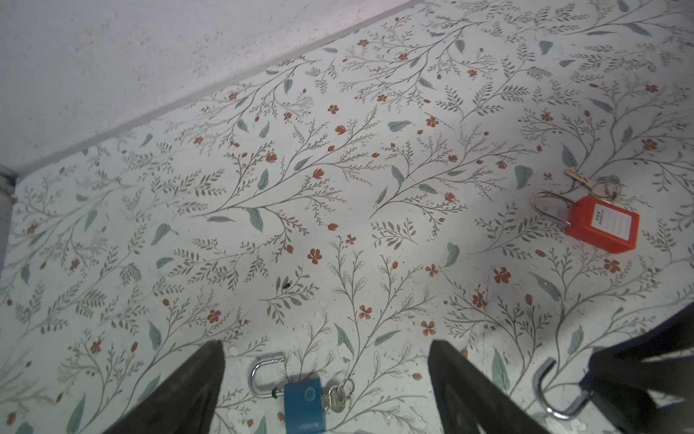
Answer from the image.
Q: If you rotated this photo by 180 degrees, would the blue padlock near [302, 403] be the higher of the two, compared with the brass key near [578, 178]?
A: yes
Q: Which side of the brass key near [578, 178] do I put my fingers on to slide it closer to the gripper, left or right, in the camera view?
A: right
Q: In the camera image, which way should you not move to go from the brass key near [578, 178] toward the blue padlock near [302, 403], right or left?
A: right
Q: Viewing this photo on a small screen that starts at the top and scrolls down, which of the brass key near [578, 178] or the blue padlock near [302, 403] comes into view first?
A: the brass key
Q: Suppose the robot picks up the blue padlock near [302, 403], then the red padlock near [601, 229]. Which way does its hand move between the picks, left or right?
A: right
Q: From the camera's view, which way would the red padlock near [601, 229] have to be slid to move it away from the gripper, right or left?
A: right
